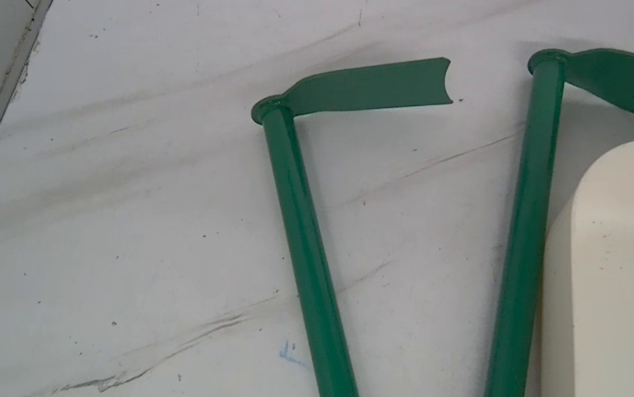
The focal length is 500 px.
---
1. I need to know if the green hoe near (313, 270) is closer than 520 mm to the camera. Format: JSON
{"estimate": true}
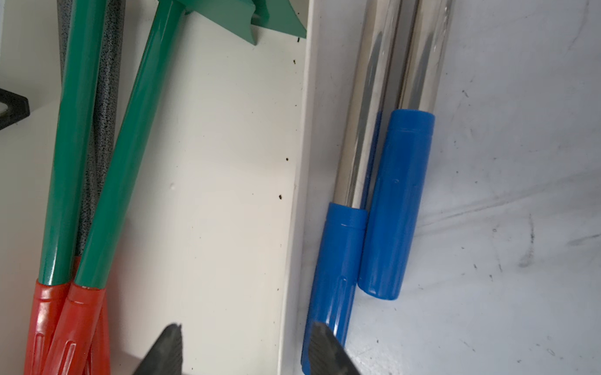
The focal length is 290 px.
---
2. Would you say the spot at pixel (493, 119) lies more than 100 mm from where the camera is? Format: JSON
{"estimate": true}
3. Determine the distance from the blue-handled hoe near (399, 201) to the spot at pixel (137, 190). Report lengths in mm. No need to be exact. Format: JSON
{"estimate_mm": 218}
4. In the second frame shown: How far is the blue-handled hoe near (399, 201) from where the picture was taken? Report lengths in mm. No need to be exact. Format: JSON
{"estimate_mm": 196}
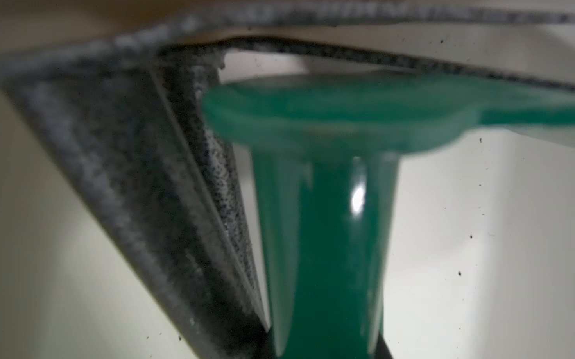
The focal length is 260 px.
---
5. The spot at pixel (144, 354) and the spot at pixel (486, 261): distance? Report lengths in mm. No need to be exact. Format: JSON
{"estimate_mm": 231}
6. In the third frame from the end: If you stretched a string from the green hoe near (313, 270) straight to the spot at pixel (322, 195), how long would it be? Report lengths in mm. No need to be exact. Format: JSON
{"estimate_mm": 56}
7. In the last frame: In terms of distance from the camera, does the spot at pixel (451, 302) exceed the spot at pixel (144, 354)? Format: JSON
{"estimate": true}
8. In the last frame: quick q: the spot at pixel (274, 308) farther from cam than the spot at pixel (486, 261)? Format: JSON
{"estimate": false}
